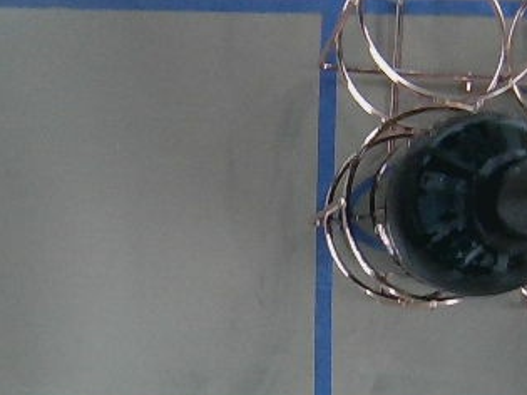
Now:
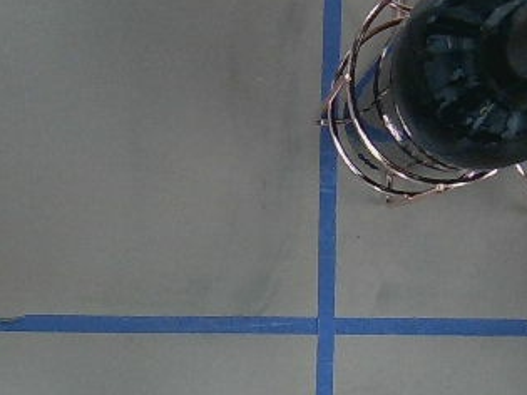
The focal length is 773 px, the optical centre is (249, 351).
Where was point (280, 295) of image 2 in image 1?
[277, 387]
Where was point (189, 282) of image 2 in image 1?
[189, 374]
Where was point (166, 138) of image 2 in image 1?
[166, 236]
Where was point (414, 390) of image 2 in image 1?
out of view
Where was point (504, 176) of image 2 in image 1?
hidden
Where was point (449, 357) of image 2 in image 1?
out of view
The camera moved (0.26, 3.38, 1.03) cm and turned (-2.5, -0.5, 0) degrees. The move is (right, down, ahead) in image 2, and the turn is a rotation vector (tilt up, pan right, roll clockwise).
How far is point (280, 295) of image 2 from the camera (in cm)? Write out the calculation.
Match in image 1: (277, 387)
Lens distortion: small
Without the rotation = (277, 387) rotated by (2.5, 0.5, 0) degrees = (284, 353)
Parallax in y = 353 − 295 = 58 px
Pixels from centre = 353 − 351 = 2 px
Depth = (focal length × move down − pixels from centre × move ahead) ÷ parallax = (773 × 3.38 − 2 × 1.03) ÷ 58 = (2612.74 − 2.06) ÷ 58 = 2610.68 ÷ 58 = 45.0 cm
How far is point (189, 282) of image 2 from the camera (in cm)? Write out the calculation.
Match in image 1: (189, 374)
Lens distortion: small
Without the rotation = (189, 374) rotated by (2.5, 0.5, 0) degrees = (196, 340)
Parallax in y = 340 − 282 = 58 px
Pixels from centre = 340 − 351 = -11 px
Depth = (focal length × move down − pixels from centre × move ahead) ÷ parallax = (773 × 3.38 − (-11) × 1.03) ÷ 58 = (2612.74 − (-11.33)) ÷ 58 = 2624.07 ÷ 58 = 45.2 cm
